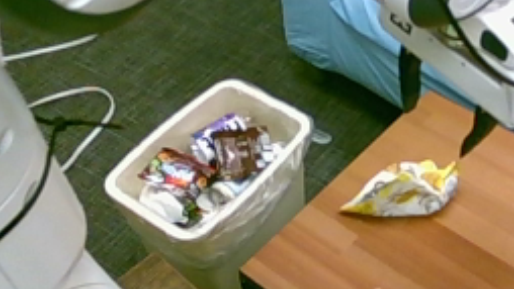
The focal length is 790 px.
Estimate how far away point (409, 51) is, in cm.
85.8
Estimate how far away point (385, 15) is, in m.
0.848
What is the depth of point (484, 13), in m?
0.717
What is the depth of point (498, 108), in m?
0.777
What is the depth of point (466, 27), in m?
0.727
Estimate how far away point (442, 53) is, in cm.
80.5
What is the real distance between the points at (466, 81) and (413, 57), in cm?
8.4
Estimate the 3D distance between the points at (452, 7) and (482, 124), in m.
0.217
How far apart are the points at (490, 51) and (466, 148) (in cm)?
16.3
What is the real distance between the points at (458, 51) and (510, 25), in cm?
7.9
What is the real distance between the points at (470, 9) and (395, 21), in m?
0.198
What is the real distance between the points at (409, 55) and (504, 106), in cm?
14.0
